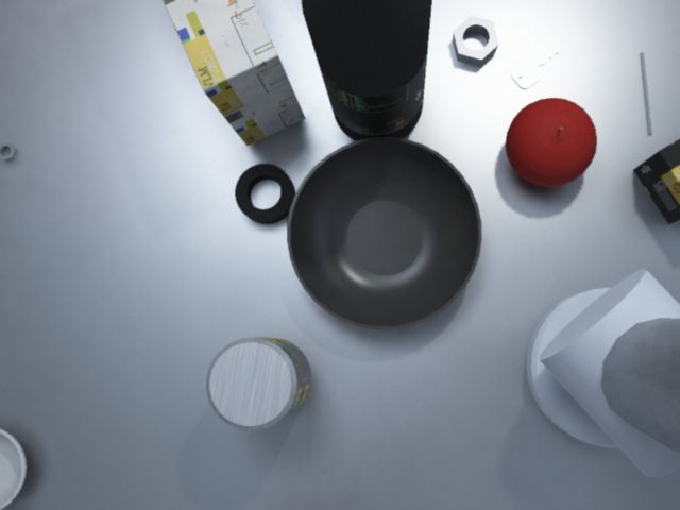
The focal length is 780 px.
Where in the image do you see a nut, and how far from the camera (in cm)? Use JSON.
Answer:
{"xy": [480, 29], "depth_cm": 74.0}

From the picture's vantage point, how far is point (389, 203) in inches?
29.00

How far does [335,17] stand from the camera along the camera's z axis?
0.50 meters

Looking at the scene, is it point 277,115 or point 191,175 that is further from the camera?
point 191,175

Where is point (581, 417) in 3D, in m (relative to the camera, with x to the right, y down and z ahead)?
(0.208, 0.139, 0.672)

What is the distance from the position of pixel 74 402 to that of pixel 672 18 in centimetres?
67.3

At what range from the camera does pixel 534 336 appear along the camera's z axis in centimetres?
69.7

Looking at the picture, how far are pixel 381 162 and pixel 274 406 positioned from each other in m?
0.25

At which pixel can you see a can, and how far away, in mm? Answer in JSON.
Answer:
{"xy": [257, 381], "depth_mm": 622}

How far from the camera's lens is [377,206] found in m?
0.74

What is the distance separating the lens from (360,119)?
26.02 inches

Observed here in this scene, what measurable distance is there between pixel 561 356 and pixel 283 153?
333 mm

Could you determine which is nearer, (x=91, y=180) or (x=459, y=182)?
(x=459, y=182)

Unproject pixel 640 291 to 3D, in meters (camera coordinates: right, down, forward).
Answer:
(0.212, 0.026, 0.552)

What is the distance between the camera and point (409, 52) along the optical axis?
0.53 m

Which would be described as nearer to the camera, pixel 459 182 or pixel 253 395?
pixel 253 395

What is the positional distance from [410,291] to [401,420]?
11.8 centimetres

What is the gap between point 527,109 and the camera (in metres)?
0.68

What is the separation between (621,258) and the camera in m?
0.72
